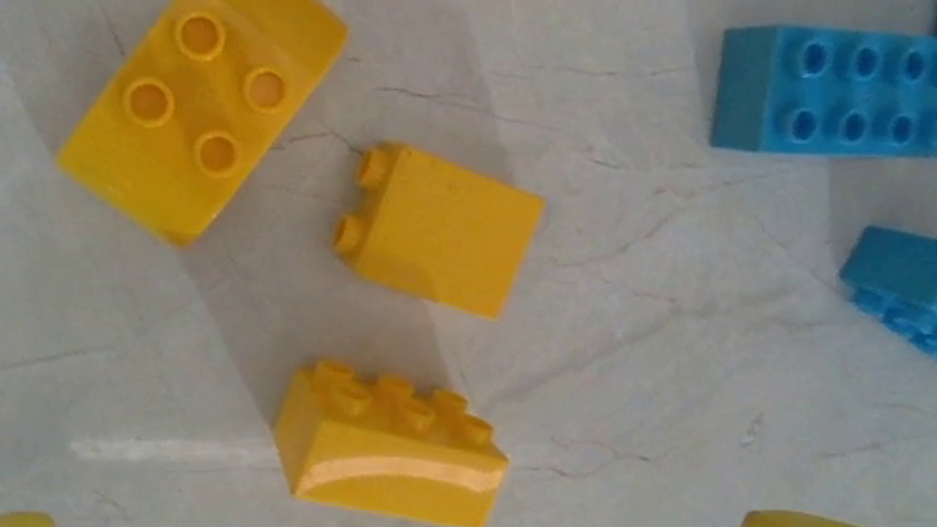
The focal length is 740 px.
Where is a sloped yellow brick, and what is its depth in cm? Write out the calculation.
Position in the image: (441, 229)
Edge pixels: (358, 201), (521, 261)
Span in pixels = sqrt((521 - 358)^2 + (261 - 201)^2) = 174 px
Actual span: about 4.2 cm
Depth = focal length * actual span / span in pixels = 740 * 4.2 / 174 = 17.9 cm
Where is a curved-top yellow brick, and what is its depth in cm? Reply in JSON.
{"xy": [388, 444], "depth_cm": 16.1}
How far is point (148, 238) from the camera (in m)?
0.168
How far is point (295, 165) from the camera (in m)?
0.173
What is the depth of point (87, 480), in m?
0.177
